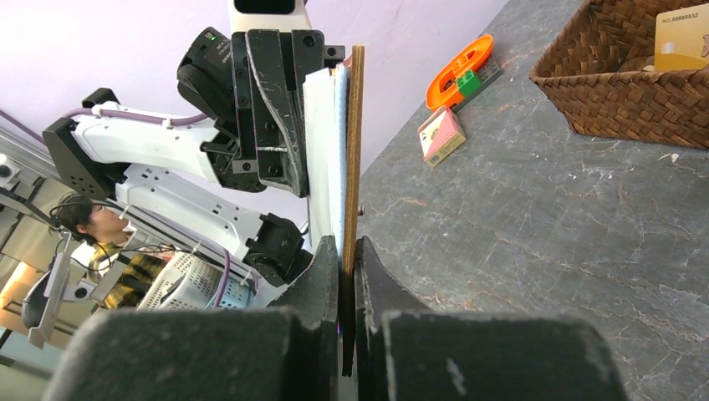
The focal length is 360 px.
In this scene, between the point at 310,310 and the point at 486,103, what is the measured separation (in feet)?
1.74

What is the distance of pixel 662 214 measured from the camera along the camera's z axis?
9.81 inches

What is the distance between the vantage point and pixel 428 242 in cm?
44.8

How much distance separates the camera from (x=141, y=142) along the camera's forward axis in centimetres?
40.1

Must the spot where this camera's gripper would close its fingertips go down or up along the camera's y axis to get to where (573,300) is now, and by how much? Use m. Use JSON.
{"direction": "down", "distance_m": 0.056}

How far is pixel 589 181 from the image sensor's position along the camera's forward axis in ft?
1.02

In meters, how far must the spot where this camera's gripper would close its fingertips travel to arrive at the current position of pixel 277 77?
0.13

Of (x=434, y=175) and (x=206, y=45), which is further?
(x=434, y=175)

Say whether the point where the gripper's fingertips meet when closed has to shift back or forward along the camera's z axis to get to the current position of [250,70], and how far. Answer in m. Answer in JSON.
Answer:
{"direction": "forward", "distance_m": 0.089}

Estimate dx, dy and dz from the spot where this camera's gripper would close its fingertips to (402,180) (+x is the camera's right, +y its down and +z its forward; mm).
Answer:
(85, -52, 459)

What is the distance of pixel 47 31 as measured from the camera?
2.129 ft

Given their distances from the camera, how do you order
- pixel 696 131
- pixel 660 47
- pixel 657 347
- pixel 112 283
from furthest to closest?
pixel 112 283, pixel 660 47, pixel 696 131, pixel 657 347

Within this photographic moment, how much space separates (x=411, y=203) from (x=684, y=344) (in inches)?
14.07

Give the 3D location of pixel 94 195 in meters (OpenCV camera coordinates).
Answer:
(-0.343, -0.009, 0.477)

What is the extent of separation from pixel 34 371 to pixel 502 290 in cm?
432.5

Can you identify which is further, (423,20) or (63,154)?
(423,20)

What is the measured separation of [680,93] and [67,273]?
3.067ft

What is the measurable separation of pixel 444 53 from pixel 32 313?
92.7 centimetres

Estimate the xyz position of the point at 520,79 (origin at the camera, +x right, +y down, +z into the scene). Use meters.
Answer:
(0.231, -0.168, 0.494)

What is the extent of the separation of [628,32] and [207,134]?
0.42 m

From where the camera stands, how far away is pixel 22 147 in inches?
27.54

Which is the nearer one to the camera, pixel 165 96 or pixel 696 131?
pixel 696 131

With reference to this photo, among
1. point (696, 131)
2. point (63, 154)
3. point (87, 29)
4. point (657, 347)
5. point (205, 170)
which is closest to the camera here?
point (657, 347)

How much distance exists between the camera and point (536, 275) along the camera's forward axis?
0.30m

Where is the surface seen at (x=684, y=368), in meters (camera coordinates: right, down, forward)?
(0.181, 0.091, 0.196)

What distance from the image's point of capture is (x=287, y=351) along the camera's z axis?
1.33 inches

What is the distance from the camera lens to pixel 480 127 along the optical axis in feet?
1.67
